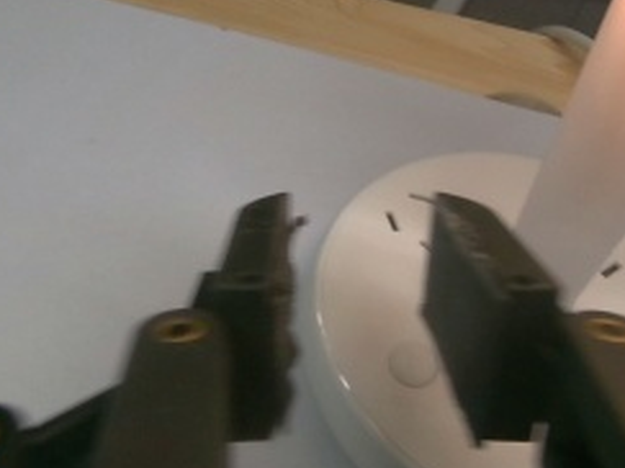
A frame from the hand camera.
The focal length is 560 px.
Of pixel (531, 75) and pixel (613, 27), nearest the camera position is pixel (613, 27).
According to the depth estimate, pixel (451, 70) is 30 cm from the camera.
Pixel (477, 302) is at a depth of 8 cm.
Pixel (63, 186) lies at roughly 21 cm from the camera.
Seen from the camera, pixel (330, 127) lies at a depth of 24 cm.
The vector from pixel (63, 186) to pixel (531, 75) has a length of 24 cm.
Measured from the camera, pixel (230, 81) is 25 cm away.
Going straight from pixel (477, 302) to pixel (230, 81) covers 20 cm.
